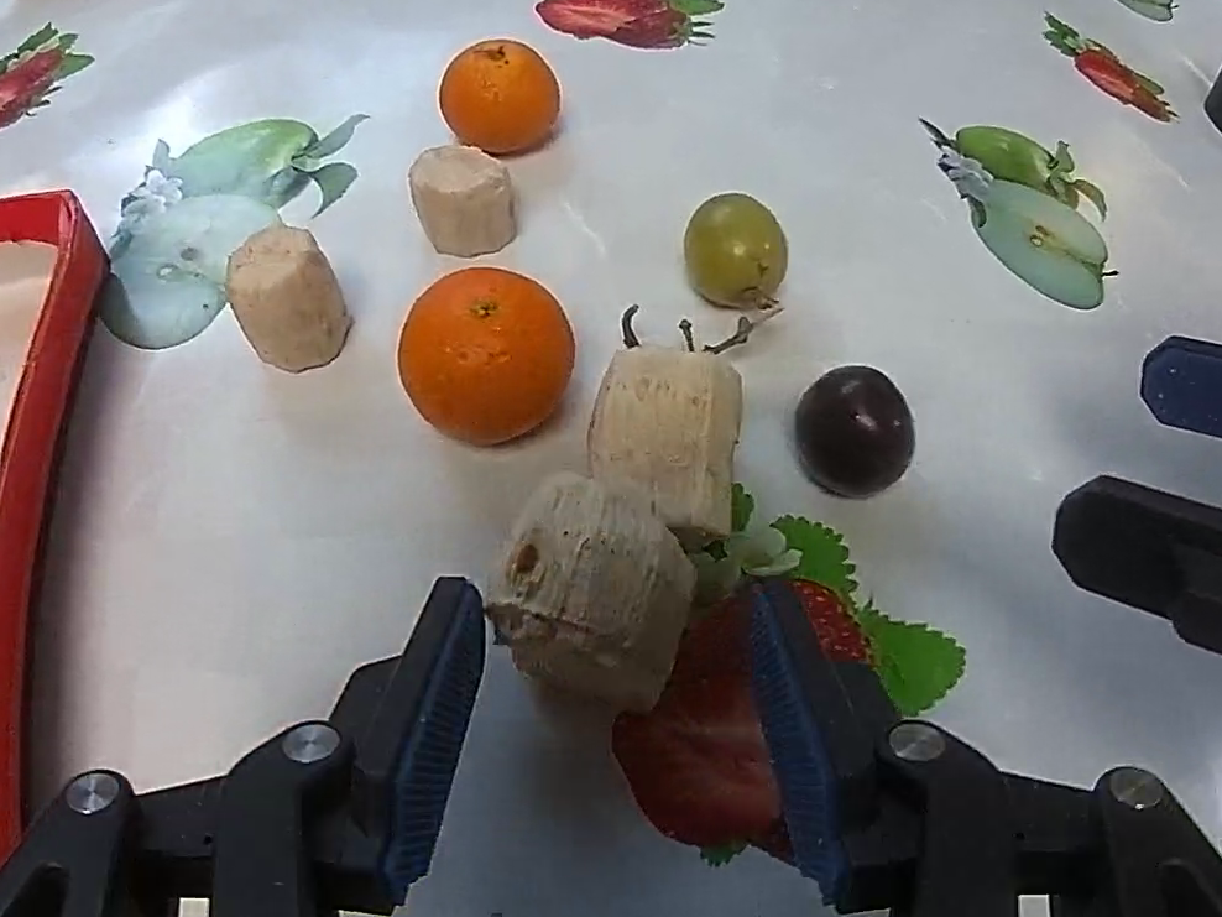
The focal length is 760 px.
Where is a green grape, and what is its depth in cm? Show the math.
Location: (736, 246)
Edge pixels: (735, 193), (735, 307)
Size in pixels = 307 - 193 = 114 px
Physical size ≈ 2.8 cm
Distance = focal length * physical size / size in pixels = 760 * 2.8 / 114 = 18.7 cm
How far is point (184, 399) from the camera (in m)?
0.164
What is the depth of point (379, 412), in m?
0.167
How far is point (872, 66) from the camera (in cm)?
27.1
